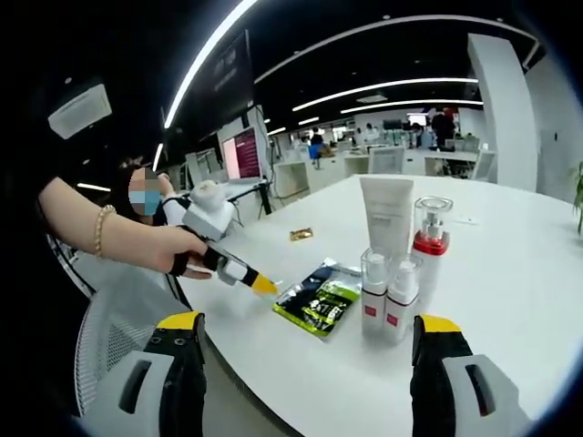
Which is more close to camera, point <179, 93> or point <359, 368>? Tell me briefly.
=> Checking point <179, 93> against point <359, 368>, the one with less depth is point <359, 368>.
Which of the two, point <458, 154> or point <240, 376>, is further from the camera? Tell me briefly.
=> Comparing how far point <458, 154> and point <240, 376> are from the camera, the farther is point <458, 154>.
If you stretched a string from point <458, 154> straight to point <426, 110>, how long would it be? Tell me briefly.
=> The distance separating point <458, 154> and point <426, 110> is roughly 306cm.
